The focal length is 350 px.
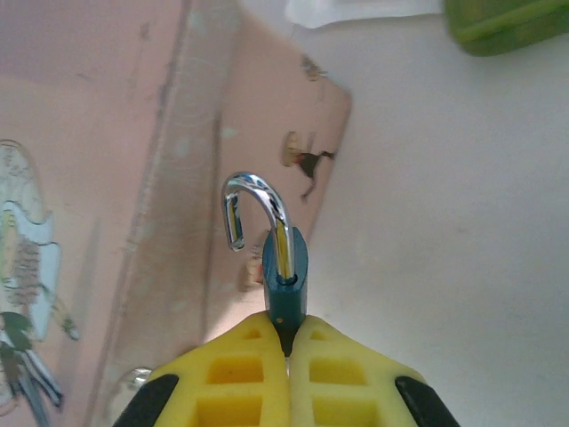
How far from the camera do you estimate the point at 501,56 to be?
0.380ft

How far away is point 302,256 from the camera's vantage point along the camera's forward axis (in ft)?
0.283

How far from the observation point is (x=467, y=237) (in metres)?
0.119

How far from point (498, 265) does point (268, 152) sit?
0.084m

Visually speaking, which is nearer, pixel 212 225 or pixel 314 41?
pixel 212 225

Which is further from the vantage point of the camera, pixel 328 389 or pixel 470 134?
pixel 470 134

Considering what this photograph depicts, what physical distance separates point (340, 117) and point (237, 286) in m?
0.079

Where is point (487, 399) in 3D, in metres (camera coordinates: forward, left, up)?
(0.112, -0.066, -0.060)

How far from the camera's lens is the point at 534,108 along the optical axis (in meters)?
0.110

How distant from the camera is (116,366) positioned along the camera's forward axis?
0.293 ft

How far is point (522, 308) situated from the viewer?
108mm

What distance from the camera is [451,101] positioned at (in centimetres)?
12.4

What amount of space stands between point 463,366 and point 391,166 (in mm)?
74

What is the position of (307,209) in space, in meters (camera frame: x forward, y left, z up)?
(0.145, -0.010, 0.002)

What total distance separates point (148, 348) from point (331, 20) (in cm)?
14.4

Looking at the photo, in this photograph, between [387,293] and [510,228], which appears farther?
[387,293]

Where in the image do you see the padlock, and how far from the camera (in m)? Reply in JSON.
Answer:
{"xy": [284, 278], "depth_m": 0.082}

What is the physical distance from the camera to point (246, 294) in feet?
0.408
